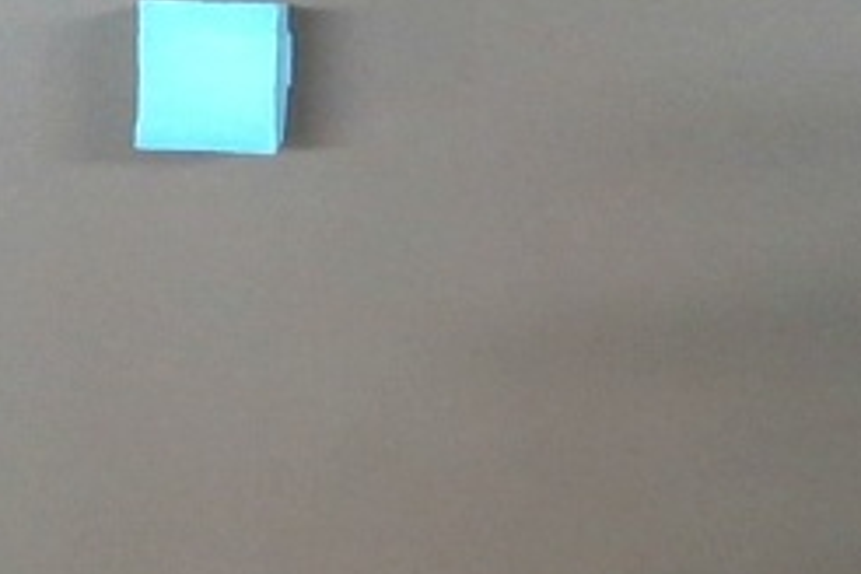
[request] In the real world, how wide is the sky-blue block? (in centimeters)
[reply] 6.1 centimetres.
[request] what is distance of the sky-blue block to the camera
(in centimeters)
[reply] 55.3 centimetres.
